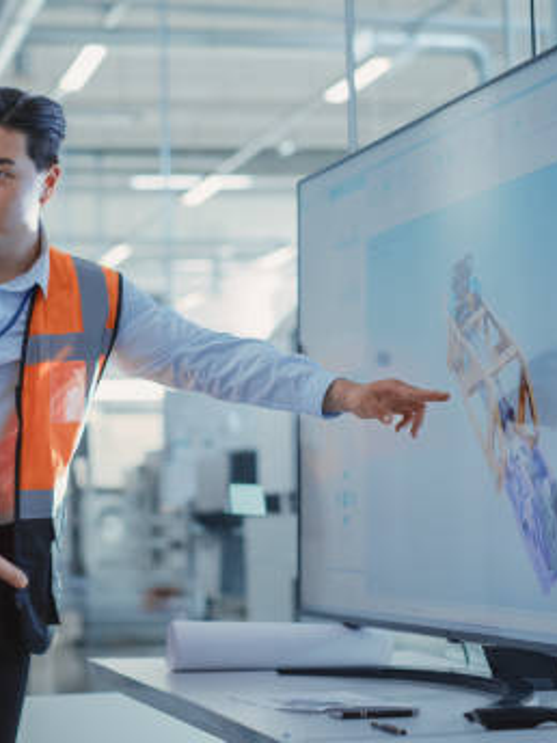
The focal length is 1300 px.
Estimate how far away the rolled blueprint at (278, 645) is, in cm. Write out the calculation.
Endpoints: (167, 645), (393, 645)
Real span ≈ 35.7 cm
Span in the image = 393 - 167 = 226 px
Depth = focal length × real span / span in the image = 1300 × 35.7 / 226 = 205.4 cm
